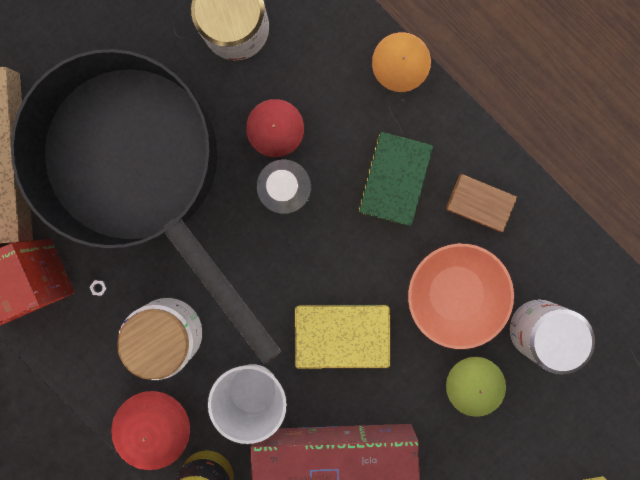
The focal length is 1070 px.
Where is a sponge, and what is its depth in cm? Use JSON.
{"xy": [395, 178], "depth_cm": 116.6}
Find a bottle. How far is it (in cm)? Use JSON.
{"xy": [284, 186], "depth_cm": 102.3}
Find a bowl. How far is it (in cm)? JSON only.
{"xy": [461, 296], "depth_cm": 119.3}
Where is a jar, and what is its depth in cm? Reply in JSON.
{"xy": [159, 338], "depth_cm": 108.4}
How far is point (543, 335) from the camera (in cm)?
107.6
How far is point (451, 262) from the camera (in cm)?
118.7
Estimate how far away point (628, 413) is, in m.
1.20
